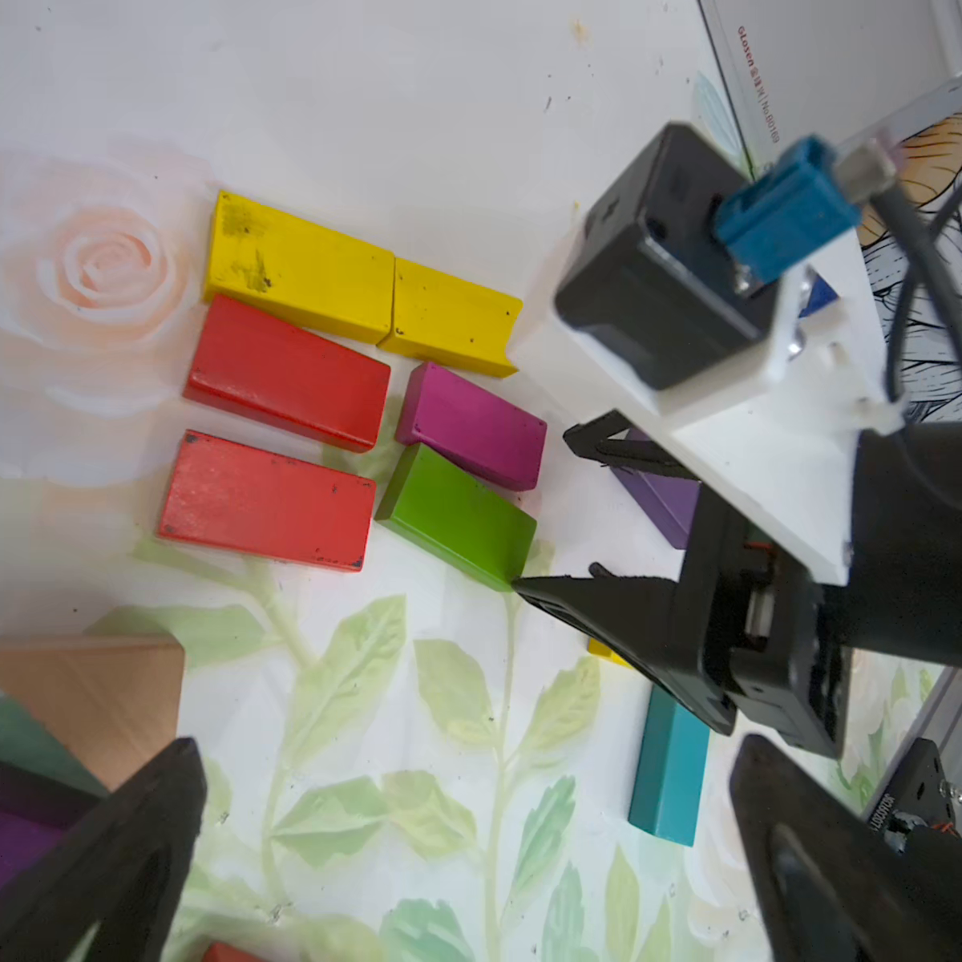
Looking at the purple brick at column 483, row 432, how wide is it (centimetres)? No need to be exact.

~3 cm

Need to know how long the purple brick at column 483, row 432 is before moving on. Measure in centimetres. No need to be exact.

~6 cm

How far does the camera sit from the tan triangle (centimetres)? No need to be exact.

~13 cm

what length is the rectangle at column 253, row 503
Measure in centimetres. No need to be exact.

~6 cm

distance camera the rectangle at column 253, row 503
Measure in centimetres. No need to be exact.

~16 cm

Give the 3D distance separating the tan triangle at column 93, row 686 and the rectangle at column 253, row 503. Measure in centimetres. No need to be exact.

~6 cm

